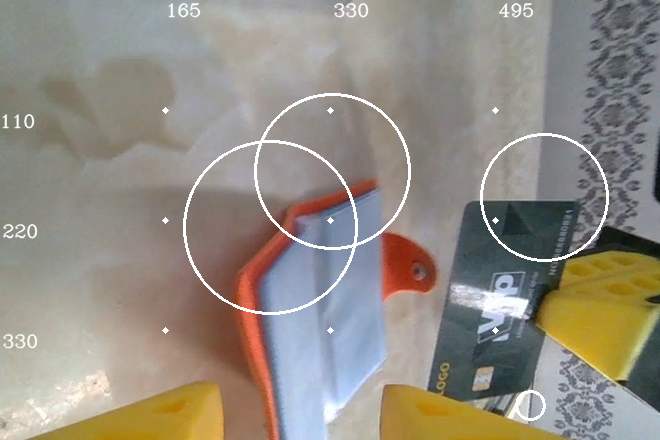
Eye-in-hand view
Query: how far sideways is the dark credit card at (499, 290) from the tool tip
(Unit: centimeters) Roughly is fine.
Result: 8 centimeters to the right.
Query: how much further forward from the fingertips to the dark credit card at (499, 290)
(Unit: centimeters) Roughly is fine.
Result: Approx. 8 centimeters.
